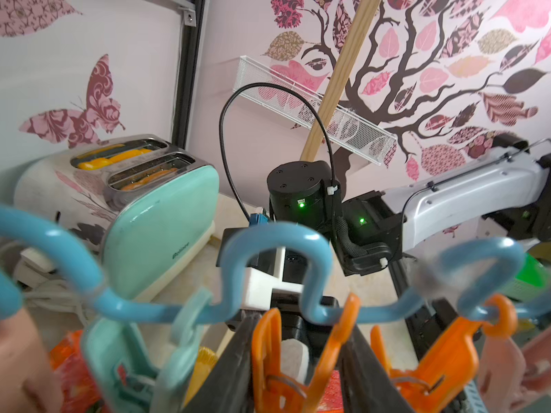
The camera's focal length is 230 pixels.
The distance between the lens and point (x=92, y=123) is 0.456 metres.
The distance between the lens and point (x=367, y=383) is 0.060 metres.
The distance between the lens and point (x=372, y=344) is 0.114 metres.
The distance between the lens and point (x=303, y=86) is 0.609 metres.
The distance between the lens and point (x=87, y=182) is 0.330 metres.
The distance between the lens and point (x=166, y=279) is 0.436 metres.
